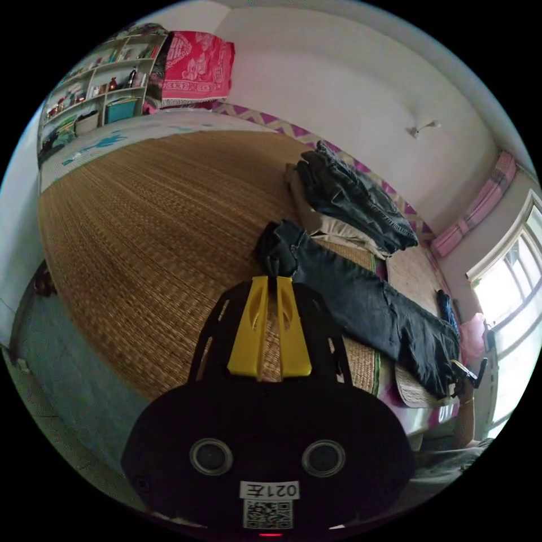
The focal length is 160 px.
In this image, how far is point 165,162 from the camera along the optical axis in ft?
1.16

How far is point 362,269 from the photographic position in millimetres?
377

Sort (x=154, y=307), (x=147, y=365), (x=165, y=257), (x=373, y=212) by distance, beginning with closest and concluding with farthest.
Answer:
(x=147, y=365) < (x=154, y=307) < (x=165, y=257) < (x=373, y=212)

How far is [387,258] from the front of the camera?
1.714 ft

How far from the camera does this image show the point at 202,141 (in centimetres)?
53.6

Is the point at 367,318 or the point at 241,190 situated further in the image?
the point at 241,190

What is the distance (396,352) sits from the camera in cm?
29.1

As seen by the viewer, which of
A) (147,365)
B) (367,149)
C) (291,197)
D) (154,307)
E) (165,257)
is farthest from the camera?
(367,149)

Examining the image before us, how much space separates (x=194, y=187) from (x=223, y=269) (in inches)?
9.95

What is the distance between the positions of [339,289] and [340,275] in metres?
0.04

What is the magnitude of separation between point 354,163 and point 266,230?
1979mm

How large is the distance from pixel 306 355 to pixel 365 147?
2.20 m

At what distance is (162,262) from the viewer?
0.668ft

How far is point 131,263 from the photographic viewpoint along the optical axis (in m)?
0.18

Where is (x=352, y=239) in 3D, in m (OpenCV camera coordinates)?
(0.225, -0.104, 0.418)

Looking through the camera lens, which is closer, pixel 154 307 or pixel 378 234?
pixel 154 307

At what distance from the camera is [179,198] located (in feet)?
0.95

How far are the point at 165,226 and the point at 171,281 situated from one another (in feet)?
0.39

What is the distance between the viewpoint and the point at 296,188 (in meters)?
0.43

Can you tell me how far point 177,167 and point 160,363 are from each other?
0.50 meters

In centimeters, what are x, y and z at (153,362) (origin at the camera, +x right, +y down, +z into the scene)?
(-13.8, 10.0, 13.5)

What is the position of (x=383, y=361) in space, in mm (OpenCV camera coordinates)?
(245, 189, 273)

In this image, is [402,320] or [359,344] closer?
[359,344]
